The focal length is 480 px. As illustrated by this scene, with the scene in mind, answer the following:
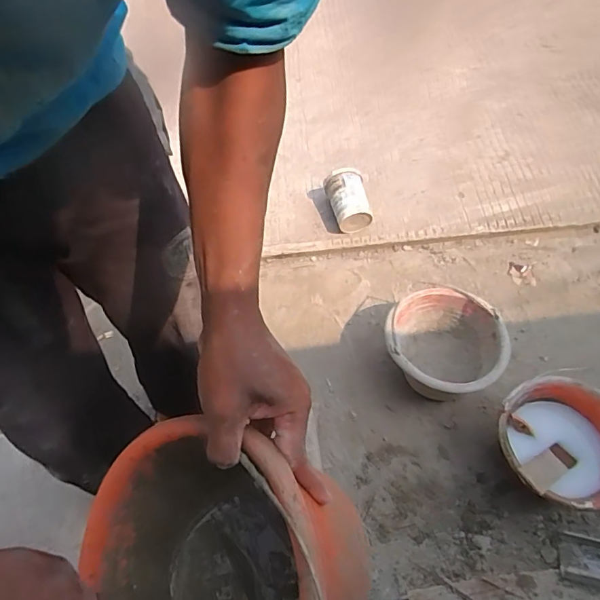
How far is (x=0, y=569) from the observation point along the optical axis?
25.3 centimetres

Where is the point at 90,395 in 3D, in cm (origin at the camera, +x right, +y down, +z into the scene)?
(-28.1, 12.8, 64.7)

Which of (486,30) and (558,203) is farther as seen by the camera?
(486,30)

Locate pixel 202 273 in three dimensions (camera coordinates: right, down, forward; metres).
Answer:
(-0.072, -0.019, 0.358)

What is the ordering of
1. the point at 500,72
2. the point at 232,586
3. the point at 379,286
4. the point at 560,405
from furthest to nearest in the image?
the point at 500,72
the point at 379,286
the point at 560,405
the point at 232,586

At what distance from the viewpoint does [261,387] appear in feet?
1.076

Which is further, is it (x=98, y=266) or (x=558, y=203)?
(x=558, y=203)

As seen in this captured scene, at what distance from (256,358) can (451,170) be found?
1334mm

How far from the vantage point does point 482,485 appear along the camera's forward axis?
1.024m

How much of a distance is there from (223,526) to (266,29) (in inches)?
16.94

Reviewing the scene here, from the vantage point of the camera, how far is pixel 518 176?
1.493 meters

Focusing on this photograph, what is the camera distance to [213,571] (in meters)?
0.456

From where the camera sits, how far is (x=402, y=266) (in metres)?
1.317

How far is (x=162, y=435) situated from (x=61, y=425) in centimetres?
28.8

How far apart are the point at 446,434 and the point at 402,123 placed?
102.7cm

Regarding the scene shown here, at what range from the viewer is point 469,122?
1541 mm

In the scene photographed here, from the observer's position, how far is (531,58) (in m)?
1.605

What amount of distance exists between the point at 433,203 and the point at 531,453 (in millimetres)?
746

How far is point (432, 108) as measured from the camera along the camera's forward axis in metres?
1.600

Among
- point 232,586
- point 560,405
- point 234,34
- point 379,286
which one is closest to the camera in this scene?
point 234,34

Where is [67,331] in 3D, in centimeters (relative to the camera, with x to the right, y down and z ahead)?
(-28.6, 3.9, 59.3)

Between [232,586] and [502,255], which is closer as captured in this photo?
[232,586]

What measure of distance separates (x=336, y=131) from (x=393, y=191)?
376mm
